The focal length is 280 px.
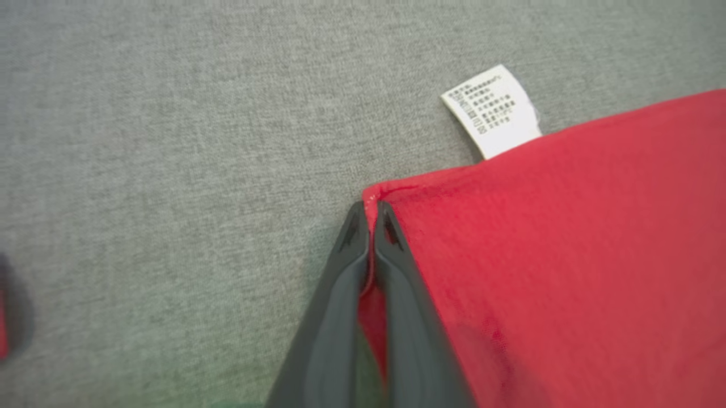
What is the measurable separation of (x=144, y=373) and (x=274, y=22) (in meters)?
0.12

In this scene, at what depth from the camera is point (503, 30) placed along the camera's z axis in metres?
0.12

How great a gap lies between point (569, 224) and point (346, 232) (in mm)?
80

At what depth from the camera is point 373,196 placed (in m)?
0.09

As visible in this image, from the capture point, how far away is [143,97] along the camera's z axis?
0.09 m

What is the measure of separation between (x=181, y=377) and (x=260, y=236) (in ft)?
0.14

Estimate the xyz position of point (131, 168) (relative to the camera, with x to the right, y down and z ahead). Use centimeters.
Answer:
(-7.2, -0.8, 8.4)

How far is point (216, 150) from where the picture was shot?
0.09 m

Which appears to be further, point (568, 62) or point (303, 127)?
point (568, 62)

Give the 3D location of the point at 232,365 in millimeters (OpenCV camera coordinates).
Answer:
(-36, 47, 75)

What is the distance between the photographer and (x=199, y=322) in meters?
0.08

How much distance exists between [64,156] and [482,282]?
13.9 cm

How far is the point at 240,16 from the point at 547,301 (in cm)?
15.0

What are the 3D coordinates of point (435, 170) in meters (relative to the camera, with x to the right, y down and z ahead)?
(0.025, -0.008, 0.096)

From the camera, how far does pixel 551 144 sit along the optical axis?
105 mm

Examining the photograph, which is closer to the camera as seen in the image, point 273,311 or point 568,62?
point 273,311

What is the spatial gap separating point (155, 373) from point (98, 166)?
64 mm

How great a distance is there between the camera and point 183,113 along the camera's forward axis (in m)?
0.09

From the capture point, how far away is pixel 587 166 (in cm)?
10.4

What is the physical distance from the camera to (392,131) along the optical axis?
97 millimetres
